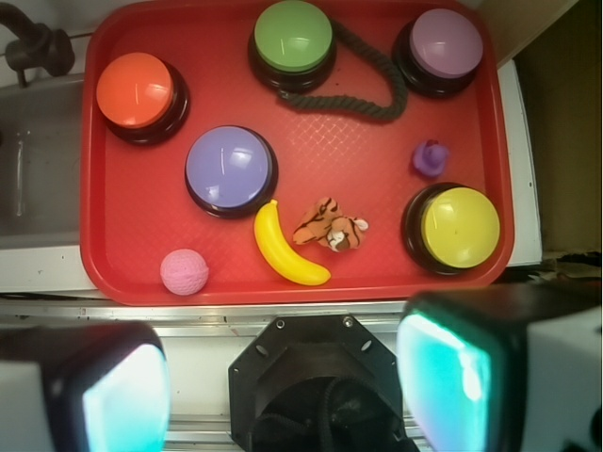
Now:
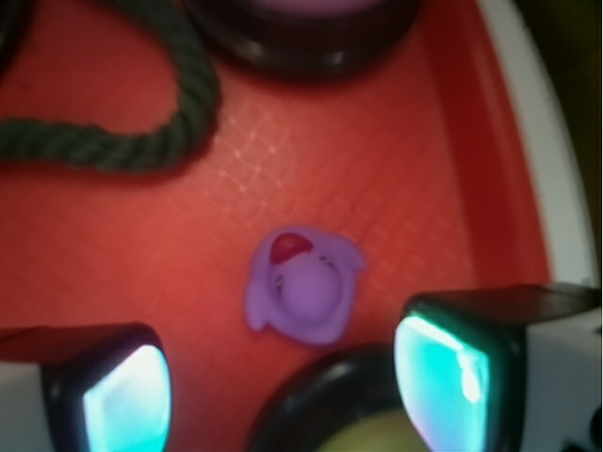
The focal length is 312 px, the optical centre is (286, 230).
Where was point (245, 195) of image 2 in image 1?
[412, 132]
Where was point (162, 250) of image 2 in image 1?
[385, 146]
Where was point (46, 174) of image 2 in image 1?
[347, 117]
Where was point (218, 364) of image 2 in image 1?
[400, 185]
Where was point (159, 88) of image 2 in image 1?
[385, 92]
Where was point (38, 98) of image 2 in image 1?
[342, 89]
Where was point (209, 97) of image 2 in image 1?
[405, 97]
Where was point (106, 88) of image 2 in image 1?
[367, 89]
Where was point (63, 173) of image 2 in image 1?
[353, 117]
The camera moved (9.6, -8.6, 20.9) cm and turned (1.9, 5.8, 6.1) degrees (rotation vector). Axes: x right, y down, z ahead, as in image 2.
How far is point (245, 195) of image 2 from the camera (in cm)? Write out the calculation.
In image 1: (412, 132)
Lens distortion: small
Corrected for the turn = (412, 132) rotated by (-1.9, -5.8, -6.1) degrees = (366, 136)
Disparity in x = 366 − 245 = 121 px
Pixels from centre = 366 − 286 = 80 px
Depth = (focal length × move right − pixels from centre × move ahead) ÷ disparity = (312 × 9.6 − 80 × 20.9) ÷ 121 = (2995.2 − 1672) ÷ 121 = 1323.2 ÷ 121 = 10.9 cm
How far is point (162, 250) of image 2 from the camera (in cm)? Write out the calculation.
In image 1: (385, 146)
Lens distortion: small
Corrected for the turn = (385, 146) rotated by (-1.9, -5.8, -6.1) degrees = (342, 151)
Disparity in x = 342 − 162 = 180 px
Pixels from centre = 342 − 286 = 56 px
Depth = (focal length × move right − pixels from centre × move ahead) ÷ disparity = (312 × 9.6 − 56 × 20.9) ÷ 180 = (2995.2 − 1170.4) ÷ 180 = 1824.8 ÷ 180 = 10.1 cm
